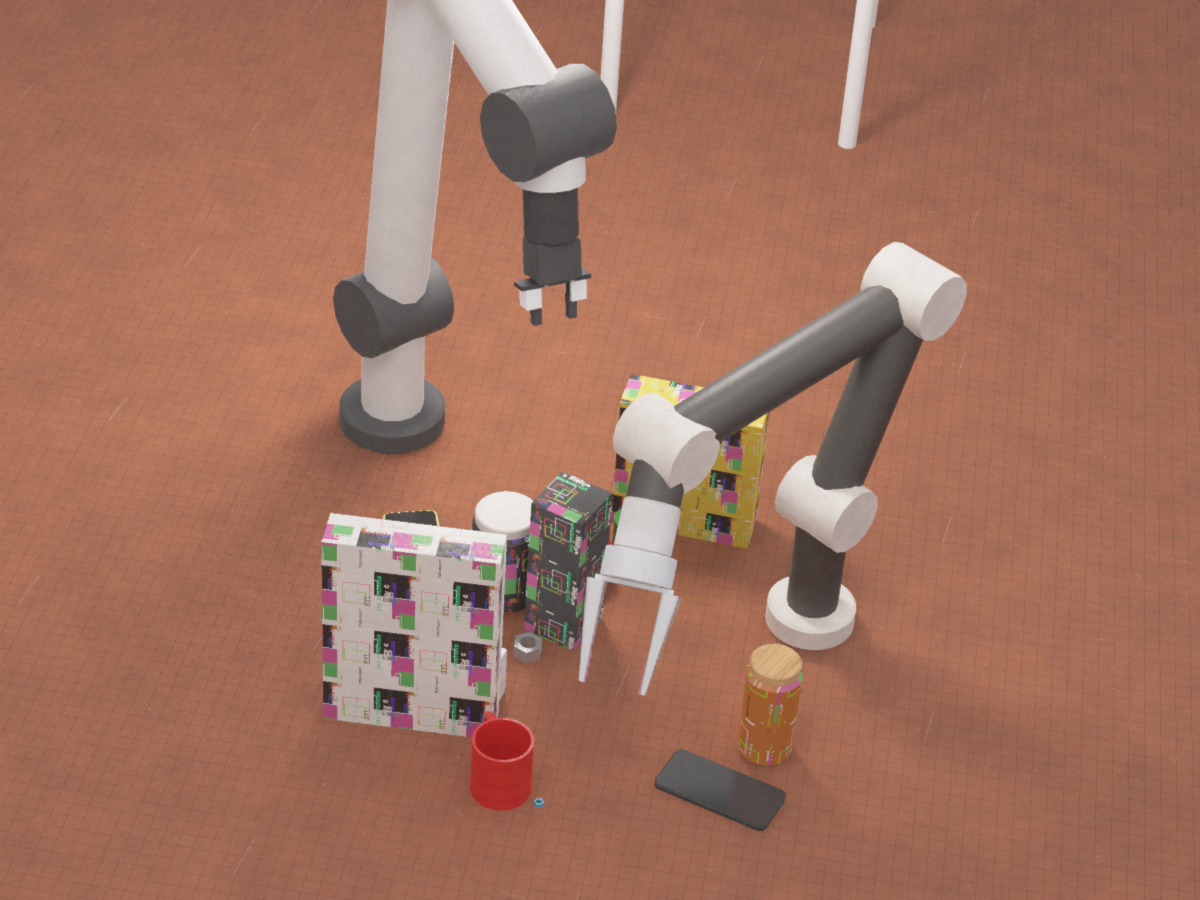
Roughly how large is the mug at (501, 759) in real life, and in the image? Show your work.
True size ≈ 10.4 cm
Edge pixels: (499, 810), (504, 718)
Size in the image = √((504 - 499)² + (810 - 718)²) = 92 px
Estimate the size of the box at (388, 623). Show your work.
True size ≈ 20.6 cm
Edge pixels: (322, 621), (502, 629)
Size in the image = √((502 - 322)² + (629 - 621)²) = 180 px
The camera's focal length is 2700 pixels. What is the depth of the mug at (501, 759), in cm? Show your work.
Depth = focal length × true size / size in the image = 2700 × 10.4 / 92 = 305.2 cm
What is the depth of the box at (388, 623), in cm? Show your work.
Depth = focal length × true size / size in the image = 2700 × 20.6 / 180 = 309.0 cm
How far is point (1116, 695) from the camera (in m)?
3.268
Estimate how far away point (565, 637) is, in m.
3.267
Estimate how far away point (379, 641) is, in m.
3.071
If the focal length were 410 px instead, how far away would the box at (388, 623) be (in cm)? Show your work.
Depth = focal length × true size / size in the image = 410 × 20.6 / 180 = 46.9 cm
